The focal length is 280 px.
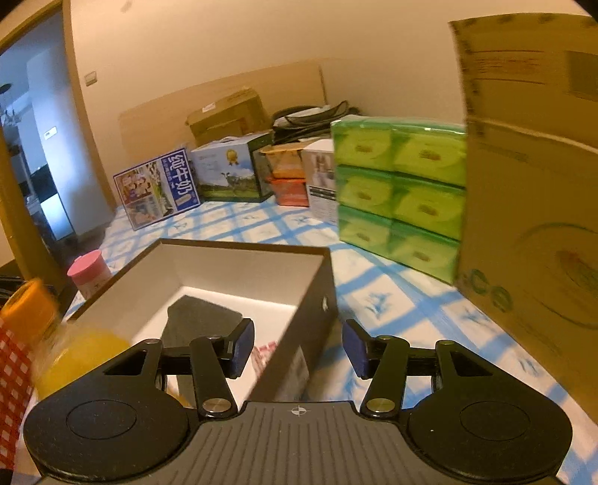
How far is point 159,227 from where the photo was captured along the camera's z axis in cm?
87.0

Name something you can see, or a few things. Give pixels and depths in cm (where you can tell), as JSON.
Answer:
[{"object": "pink packet", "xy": [263, 353]}, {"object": "grey cloth", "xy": [201, 321], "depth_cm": 39.5}]

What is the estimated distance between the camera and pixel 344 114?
130.7 centimetres

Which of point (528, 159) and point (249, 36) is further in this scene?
point (249, 36)

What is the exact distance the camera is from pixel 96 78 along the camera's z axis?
3.671ft

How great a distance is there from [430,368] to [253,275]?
37.2cm

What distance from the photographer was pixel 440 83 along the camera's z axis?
0.789 m

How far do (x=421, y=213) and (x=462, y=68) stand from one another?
0.237 meters

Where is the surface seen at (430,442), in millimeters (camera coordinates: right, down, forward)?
(26, 37, 42)

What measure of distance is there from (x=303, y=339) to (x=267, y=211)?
555 mm

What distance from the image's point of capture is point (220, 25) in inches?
48.18

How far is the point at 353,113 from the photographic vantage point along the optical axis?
4.296ft

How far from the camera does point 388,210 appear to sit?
461 mm

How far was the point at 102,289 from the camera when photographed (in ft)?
1.242

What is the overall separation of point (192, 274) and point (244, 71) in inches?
59.48

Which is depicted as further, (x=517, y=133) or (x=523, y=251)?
(x=523, y=251)

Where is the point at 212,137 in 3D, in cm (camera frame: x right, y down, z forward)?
(-45.1, -63.9, 133.0)
